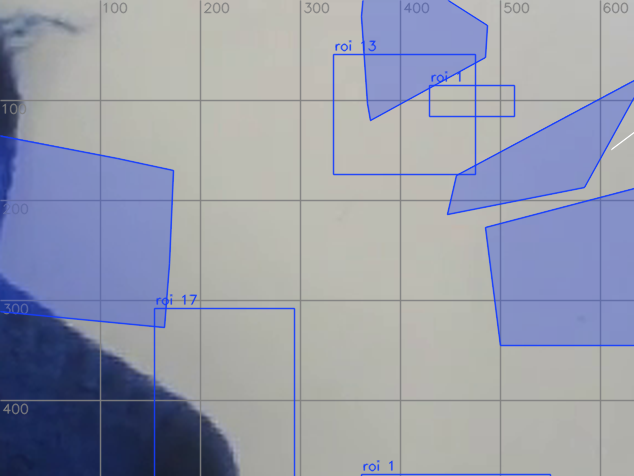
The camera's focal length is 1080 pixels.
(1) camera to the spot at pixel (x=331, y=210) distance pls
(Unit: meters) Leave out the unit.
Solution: 0.184
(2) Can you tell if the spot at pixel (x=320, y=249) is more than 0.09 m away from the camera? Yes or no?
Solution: Yes
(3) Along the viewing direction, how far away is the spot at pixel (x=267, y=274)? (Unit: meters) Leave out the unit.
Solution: 0.180
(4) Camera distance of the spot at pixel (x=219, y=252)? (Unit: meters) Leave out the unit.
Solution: 0.178
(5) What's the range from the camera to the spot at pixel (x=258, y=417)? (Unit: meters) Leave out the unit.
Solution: 0.178
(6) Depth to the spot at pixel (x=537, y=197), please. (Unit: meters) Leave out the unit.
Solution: 0.193
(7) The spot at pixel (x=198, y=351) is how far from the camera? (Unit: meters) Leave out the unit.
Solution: 0.176
